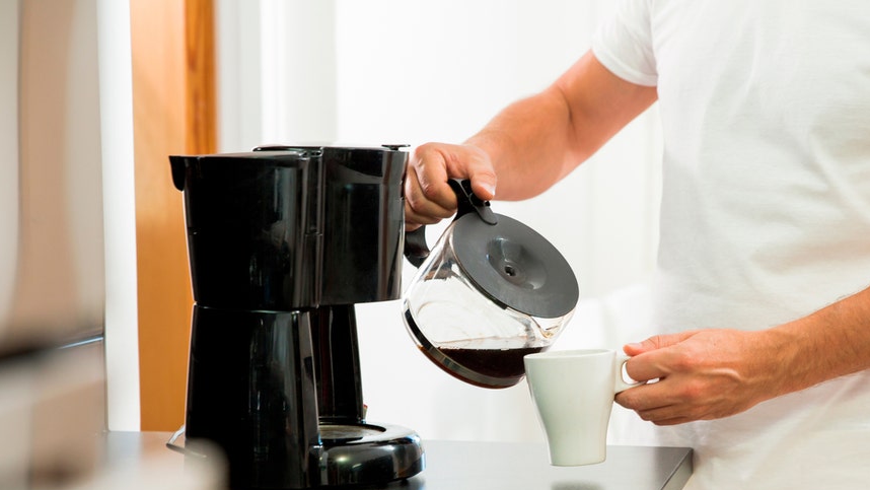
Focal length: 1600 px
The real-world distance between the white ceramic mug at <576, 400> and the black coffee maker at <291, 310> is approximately twenty-six centimetres.
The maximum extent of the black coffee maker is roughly twenty-nine centimetres.
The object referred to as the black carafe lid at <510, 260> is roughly sixteen centimetres long.
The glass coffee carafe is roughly sixteen centimetres across.
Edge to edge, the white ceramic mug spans ten centimetres.
